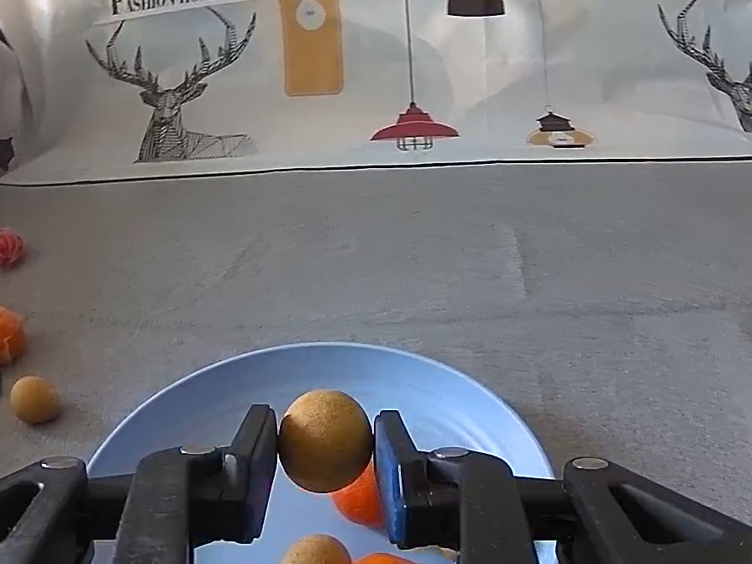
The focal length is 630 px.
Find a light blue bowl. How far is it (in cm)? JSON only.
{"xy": [446, 408], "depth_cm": 28.3}
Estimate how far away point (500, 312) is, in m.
0.36
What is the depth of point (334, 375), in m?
0.31
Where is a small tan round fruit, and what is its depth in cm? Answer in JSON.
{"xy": [324, 441], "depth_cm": 12.8}
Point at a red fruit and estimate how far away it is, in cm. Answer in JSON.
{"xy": [2, 245], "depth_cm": 44.9}
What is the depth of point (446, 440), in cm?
27.6
